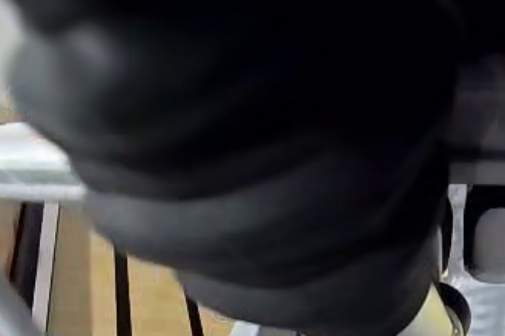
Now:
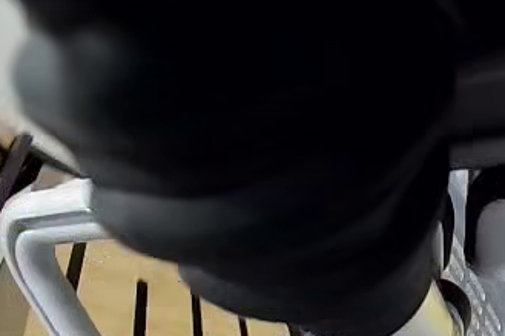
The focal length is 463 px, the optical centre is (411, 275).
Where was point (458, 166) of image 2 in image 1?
on the gripper
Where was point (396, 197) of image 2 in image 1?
on the gripper
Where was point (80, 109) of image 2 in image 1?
on the gripper
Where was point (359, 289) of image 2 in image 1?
on the gripper
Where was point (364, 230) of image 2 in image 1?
on the gripper
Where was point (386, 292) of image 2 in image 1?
on the gripper
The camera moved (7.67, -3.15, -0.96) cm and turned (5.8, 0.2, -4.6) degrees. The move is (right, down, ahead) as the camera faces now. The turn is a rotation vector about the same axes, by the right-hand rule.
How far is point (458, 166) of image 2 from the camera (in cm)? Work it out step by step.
In image 1: it moves with the camera, so can't triangulate
Estimated depth ~ 8.0 cm
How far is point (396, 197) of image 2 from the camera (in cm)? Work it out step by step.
In image 1: it moves with the camera, so can't triangulate
Estimated depth ~ 6.2 cm
